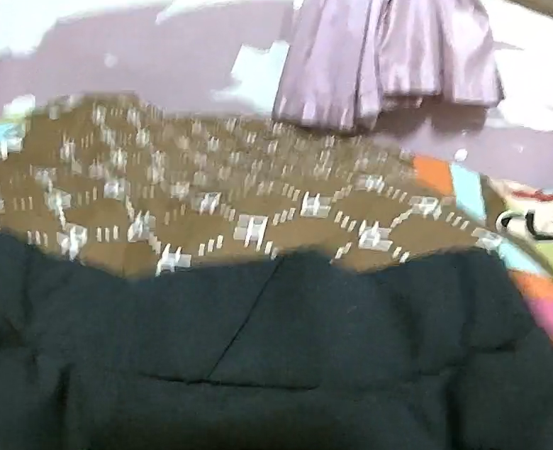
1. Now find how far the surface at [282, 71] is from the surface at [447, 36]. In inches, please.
14.7
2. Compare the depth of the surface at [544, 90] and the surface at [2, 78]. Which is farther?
surface at [2, 78]
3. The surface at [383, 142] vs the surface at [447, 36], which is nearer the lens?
surface at [447, 36]
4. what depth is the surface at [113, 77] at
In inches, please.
40.8
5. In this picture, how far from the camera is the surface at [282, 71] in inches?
37.9
